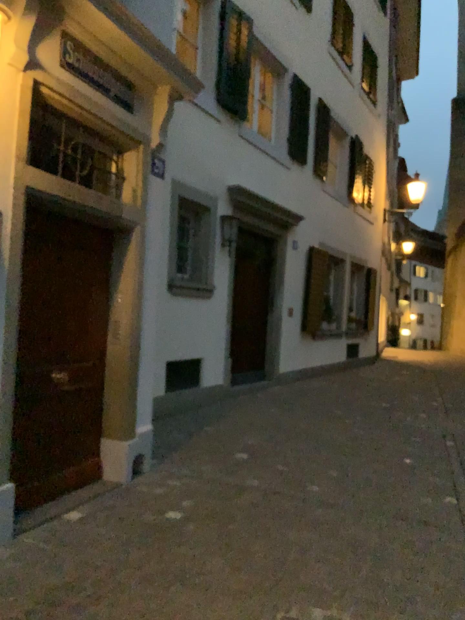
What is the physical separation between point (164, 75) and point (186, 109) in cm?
100

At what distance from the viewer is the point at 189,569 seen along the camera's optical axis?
8.53 feet

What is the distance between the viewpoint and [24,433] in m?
2.97

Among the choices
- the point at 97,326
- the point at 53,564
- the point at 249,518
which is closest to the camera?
the point at 53,564

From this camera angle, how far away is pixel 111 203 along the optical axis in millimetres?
3523

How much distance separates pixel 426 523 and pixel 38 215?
10.2ft

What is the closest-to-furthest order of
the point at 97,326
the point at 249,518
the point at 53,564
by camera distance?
the point at 53,564 → the point at 249,518 → the point at 97,326

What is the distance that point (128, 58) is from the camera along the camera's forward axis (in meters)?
3.42

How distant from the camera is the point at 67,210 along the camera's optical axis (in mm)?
3182

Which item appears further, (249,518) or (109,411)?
(109,411)

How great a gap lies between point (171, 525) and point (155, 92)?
294 centimetres

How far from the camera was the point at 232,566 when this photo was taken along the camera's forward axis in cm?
265

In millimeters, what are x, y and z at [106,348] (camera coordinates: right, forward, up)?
(-911, 3795, -332)

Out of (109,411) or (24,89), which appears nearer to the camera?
(24,89)

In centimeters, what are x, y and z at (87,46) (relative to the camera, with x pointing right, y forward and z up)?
(-87, 314, 155)

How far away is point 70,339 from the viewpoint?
346 cm

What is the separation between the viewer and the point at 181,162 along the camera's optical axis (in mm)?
4918

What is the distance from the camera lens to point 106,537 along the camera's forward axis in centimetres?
287

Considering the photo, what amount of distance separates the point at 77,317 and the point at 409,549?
251 centimetres

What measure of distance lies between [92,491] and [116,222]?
1.86 meters

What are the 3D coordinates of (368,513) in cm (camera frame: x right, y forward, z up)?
(91, 347, -140)

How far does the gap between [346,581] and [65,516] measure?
165 cm
